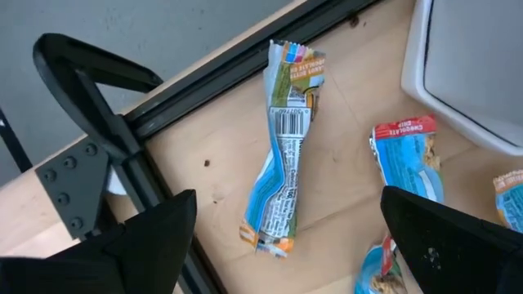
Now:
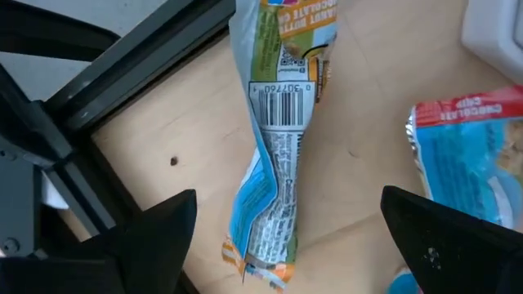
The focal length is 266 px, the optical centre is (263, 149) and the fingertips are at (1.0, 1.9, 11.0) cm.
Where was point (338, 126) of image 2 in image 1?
[326, 139]
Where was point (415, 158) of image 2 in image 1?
[376, 161]
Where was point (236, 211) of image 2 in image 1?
[252, 198]
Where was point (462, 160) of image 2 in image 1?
[402, 159]
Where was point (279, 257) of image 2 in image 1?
[283, 232]
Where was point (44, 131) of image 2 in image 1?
[123, 134]
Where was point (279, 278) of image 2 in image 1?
[282, 250]
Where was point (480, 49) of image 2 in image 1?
[411, 93]
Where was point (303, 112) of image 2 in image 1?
[303, 126]
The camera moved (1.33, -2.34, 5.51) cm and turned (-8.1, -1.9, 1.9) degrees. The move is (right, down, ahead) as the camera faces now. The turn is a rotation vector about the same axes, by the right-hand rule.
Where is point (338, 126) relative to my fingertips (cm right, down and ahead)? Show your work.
In image 1: (326, 139)
Lens distortion: small
Without the rotation = (326, 139) rotated by (8.1, 1.9, -1.9) degrees = (335, 98)
Shift in y = 98 − 126 = -28 px
Pixels from centre = 98 − 149 = -51 px
Depth = (focal length × move down − pixels from centre × move ahead) / shift = (266 × (-2.34) − (-51) × 5.51) / (-28) = (-622.44 − (-281.01)) / (-28) = -341.43 / (-28) = 12.2 cm
Right of the camera = (x − centre x) × depth / focal length = (338 − 263) × 12.2 / 266 = 3.4 cm
Down from the camera = (y − centre y) × depth / focal length = (126 − 149) × 12.2 / 266 = -1.1 cm
From the fingertips = (right, down, depth) − fingertips = (3.4, -1.1, 12.2) − (1.0, 1.9, 11.0) = (2.4, -3.0, 1.2) cm
Would the fingertips close on that exact spot? no
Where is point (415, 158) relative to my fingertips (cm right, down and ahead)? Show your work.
In image 1: (376, 161)
Lens distortion: small
Without the rotation = (376, 161) rotated by (8.1, 1.9, -1.9) degrees = (387, 119)
Shift in y = 119 − 158 = -39 px
Pixels from centre = 119 − 149 = -30 px
Depth = (focal length × move down − pixels from centre × move ahead) / shift = (266 × (-2.34) − (-30) × 5.51) / (-39) = (-622.44 − (-165.3)) / (-39) = -457.14 / (-39) = 11.7 cm
Right of the camera = (x − centre x) × depth / focal length = (415 − 263) × 11.7 / 266 = 6.7 cm
Down from the camera = (y − centre y) × depth / focal length = (158 − 149) × 11.7 / 266 = 0.4 cm
From the fingertips = (right, down, depth) − fingertips = (6.7, 0.4, 11.7) − (1.0, 1.9, 11.0) = (5.7, -1.5, 0.7) cm
Would the fingertips close on that exact spot? no
